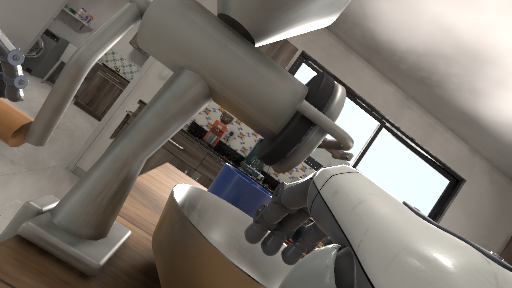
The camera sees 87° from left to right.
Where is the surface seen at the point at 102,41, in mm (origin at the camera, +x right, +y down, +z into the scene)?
(-124, -83, 218)

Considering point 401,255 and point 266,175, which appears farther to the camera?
point 266,175

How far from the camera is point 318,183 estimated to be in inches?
5.11

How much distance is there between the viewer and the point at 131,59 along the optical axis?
5459 mm

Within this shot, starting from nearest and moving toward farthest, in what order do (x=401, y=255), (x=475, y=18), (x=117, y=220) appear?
1. (x=401, y=255)
2. (x=117, y=220)
3. (x=475, y=18)

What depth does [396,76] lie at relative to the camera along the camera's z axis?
2.668 m

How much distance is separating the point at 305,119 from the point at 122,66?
6.094 metres

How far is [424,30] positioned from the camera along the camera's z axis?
6.483 ft

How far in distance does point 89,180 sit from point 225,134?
2358mm

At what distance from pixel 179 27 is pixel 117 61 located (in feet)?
19.947

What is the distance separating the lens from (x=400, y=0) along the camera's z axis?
1880 mm

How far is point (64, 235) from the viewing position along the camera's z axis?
20.9 centimetres

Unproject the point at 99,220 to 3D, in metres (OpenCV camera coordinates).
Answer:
(-0.131, 0.064, 0.225)

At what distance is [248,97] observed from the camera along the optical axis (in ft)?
0.749

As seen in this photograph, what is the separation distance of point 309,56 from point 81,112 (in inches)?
159.54

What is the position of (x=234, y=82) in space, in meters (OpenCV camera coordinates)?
(-0.018, -0.051, 0.225)

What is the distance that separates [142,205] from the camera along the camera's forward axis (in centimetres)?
38.9

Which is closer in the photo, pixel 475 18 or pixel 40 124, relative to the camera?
pixel 40 124

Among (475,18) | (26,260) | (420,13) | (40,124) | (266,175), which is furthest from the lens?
(266,175)

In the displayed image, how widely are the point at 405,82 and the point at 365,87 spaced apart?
36.9 cm

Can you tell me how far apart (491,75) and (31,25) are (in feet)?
11.820

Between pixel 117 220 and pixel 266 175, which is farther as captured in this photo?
pixel 266 175

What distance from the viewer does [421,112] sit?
2.863 metres
